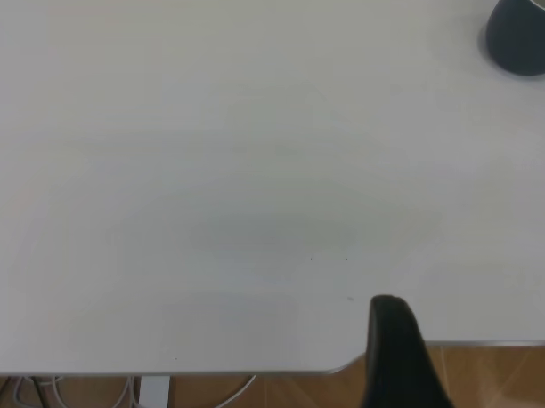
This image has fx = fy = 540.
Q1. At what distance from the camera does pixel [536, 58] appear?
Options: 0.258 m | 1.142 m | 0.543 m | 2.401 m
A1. 0.543 m

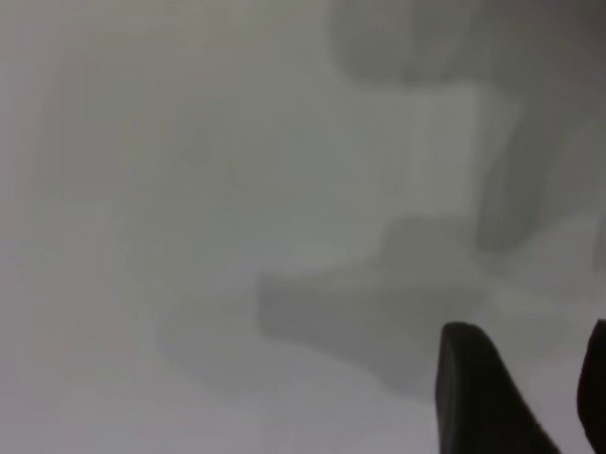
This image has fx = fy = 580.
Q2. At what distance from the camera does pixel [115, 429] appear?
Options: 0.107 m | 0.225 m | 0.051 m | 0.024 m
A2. 0.225 m

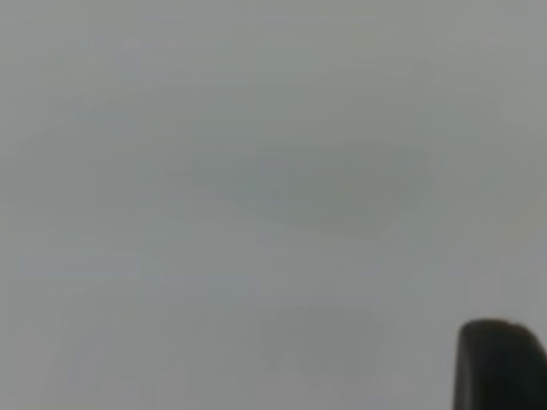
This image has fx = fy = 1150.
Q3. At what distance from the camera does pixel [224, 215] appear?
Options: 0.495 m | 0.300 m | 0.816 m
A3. 0.495 m

